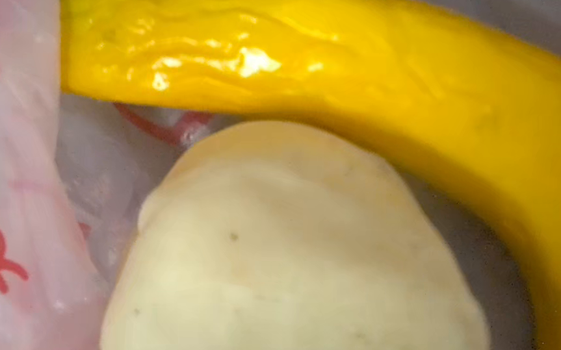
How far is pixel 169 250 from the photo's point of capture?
7.4 centimetres

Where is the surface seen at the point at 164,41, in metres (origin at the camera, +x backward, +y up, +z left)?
(-0.093, 0.026, 0.025)

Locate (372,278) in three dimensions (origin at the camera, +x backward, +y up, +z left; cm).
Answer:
(-7.8, -1.7, -1.5)

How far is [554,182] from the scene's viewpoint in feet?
0.325

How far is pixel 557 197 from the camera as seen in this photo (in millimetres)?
99

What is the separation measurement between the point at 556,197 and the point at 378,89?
3.9 cm

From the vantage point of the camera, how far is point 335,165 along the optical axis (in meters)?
0.093

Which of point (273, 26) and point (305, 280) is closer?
point (305, 280)

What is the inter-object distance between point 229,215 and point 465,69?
0.052 m

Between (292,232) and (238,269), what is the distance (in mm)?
11

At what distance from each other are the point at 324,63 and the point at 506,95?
0.110 feet

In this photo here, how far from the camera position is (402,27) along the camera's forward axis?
96 millimetres

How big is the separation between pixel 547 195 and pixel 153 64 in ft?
0.269

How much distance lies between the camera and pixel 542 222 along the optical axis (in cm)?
10.2

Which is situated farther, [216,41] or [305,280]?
[216,41]

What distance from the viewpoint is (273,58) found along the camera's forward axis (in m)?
0.096

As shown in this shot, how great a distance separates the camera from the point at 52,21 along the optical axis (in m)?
0.091

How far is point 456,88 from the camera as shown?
96mm

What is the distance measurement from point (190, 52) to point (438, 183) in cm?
5.9

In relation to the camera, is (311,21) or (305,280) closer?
(305,280)

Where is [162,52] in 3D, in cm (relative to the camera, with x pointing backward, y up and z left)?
(-9.4, 2.4, 2.5)
